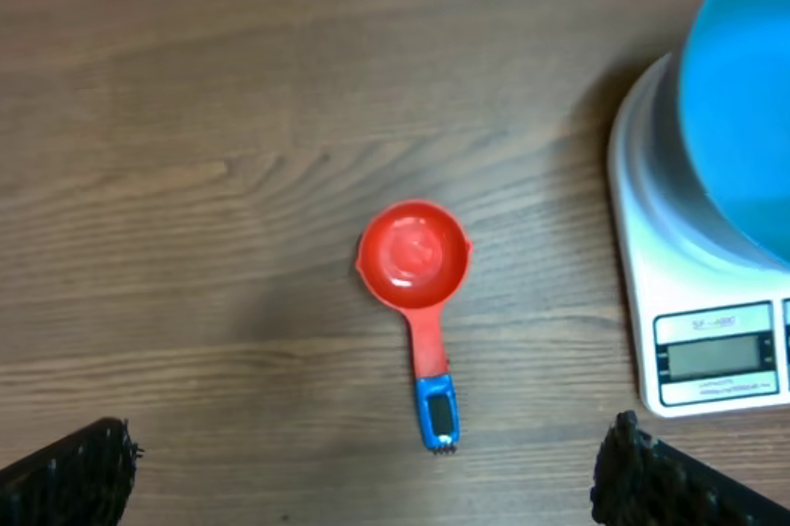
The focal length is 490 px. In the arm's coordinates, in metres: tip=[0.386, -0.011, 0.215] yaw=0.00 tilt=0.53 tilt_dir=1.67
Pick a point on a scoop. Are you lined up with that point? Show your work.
Scoop: at (416, 247)
Where the gripper would land: (390, 350)
Gap right in the picture ≈ 0.017 m
Gap up in the picture ≈ 0.064 m
Picture right, in the arm's axes = (cos(yaw), sin(yaw)) = (cos(0.00), sin(0.00)) = (1.000, 0.000)
Picture up, in the arm's axes = (-sin(yaw), cos(yaw)) = (0.000, 1.000)
Move = gap right · picture right + gap up · picture up = 0.017 · (1.000, 0.000) + 0.064 · (0.000, 1.000) = (0.017, 0.064) m
Goal = tip + move = (0.386, -0.011) + (0.017, 0.064) = (0.403, 0.053) m
Length of the move = √(0.017² + 0.064²) = 0.066 m
Lined up (within 0.02 m)? 0.066 ≥ 0.02, so no
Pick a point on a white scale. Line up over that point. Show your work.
White scale: at (742, 325)
Where the gripper would land: (390, 350)
Gap right in the picture ≈ 0.204 m
Gap up in the picture ≈ 0.017 m
Picture right, in the arm's axes = (cos(yaw), sin(yaw)) = (cos(0.00), sin(0.00)) = (1.000, 0.000)
Picture up, in the arm's axes = (-sin(yaw), cos(yaw)) = (0.000, 1.000)
Move = gap right · picture right + gap up · picture up = 0.204 · (1.000, 0.000) + 0.017 · (0.000, 1.000) = (0.204, 0.017) m
Goal = tip + move = (0.386, -0.011) + (0.204, 0.017) = (0.590, 0.006) m
Length of the move = √(0.204² + 0.017²) = 0.205 m
Lined up already (within 0.02 m)? 0.205 ≥ 0.02, so no
